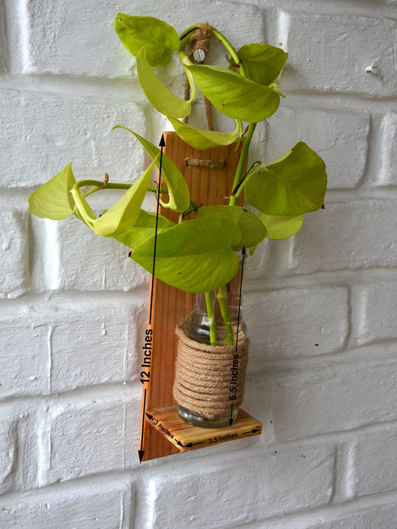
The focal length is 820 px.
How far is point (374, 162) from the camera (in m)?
0.87
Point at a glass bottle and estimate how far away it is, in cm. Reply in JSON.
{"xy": [222, 338], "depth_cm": 75.1}
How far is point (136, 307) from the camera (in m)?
0.79
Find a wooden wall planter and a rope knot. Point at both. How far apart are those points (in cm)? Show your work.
Wooden wall planter: pixel (177, 311), depth ≈ 78.3 cm
Rope knot: pixel (200, 43), depth ≈ 75.2 cm
Difference across the image ≈ 24.8 cm
Depth difference = 78.3 - 75.2 = 3.1 cm
Total distance = √(difference across the image² + depth difference²) = √(24.8² + 3.1²) = 25.0 cm
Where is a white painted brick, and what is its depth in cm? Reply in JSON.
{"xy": [243, 488], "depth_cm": 86.9}
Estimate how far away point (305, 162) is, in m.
0.69
